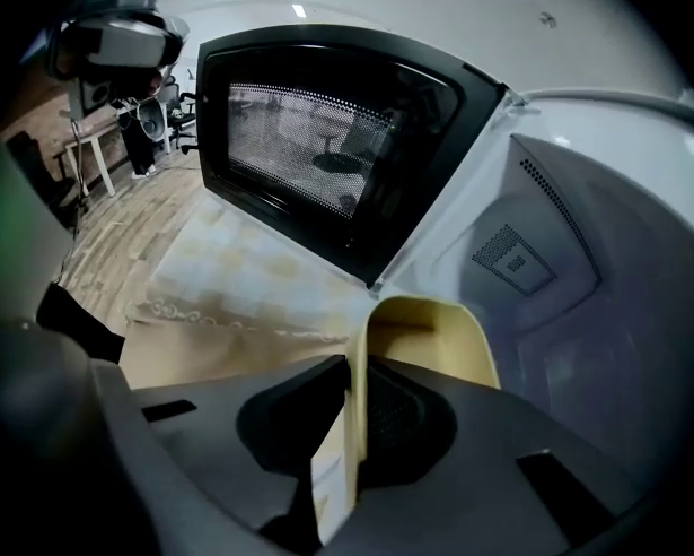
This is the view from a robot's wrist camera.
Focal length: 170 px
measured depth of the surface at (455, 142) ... 10 centimetres
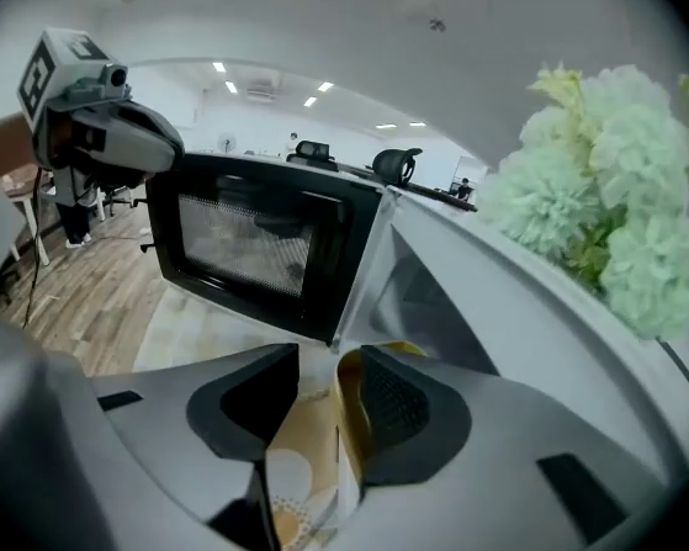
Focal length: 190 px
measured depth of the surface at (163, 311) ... 25 centimetres
